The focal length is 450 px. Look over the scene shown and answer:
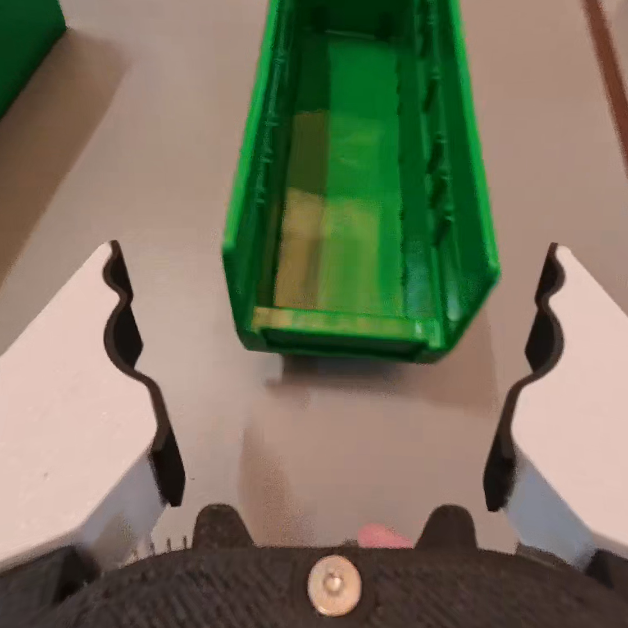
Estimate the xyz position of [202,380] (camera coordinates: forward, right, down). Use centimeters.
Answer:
(25.1, -5.9, 3.4)

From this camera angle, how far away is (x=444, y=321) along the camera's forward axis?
208 millimetres

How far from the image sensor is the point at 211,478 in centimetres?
23.4

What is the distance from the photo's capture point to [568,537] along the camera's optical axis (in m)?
0.063

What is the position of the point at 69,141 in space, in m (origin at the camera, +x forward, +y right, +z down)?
(0.302, -0.163, -0.117)

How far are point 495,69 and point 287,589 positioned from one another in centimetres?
40.6

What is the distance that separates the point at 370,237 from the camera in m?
0.285

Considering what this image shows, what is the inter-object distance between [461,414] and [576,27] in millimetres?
371

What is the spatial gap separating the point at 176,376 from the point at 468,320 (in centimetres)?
15.5

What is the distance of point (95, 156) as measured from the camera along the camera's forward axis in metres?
0.300

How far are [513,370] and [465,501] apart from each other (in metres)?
0.077

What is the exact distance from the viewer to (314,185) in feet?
0.975

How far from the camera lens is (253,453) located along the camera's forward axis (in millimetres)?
239

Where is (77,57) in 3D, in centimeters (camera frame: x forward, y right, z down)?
(33.1, -17.6, -19.4)

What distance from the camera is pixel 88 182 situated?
292mm

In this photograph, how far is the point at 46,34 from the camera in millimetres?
321
